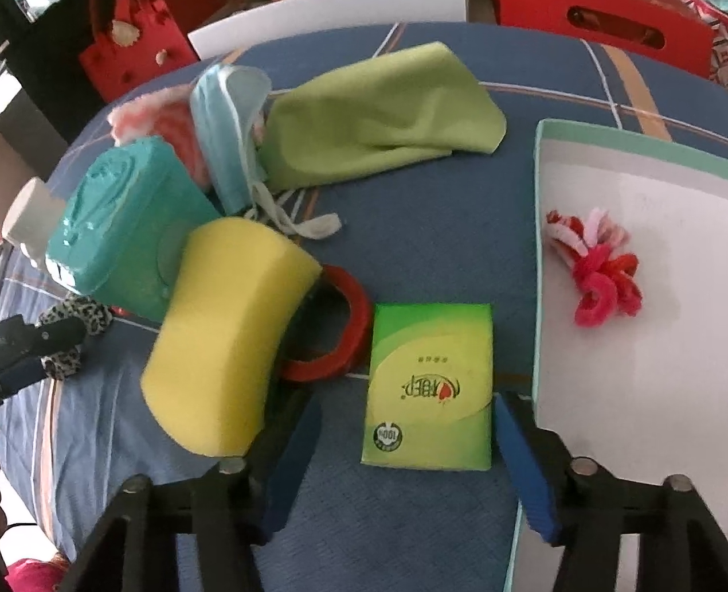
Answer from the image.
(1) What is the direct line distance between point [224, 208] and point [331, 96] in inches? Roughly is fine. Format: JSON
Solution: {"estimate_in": 3}
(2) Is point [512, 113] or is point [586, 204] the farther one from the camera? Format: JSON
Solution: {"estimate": "point [512, 113]"}
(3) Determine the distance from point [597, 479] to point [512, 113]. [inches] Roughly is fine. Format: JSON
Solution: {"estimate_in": 9}
